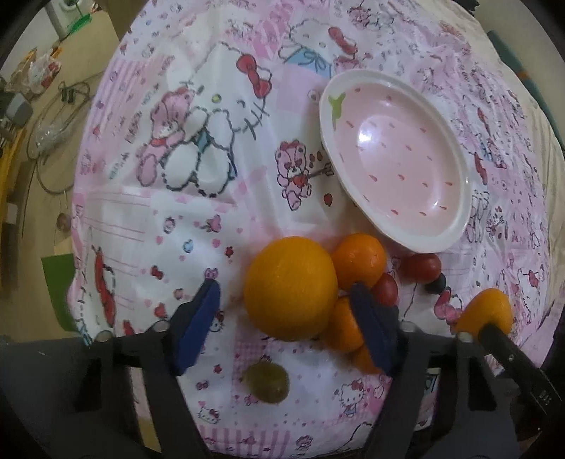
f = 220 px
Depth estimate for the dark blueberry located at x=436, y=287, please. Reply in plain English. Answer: 7 in or so.
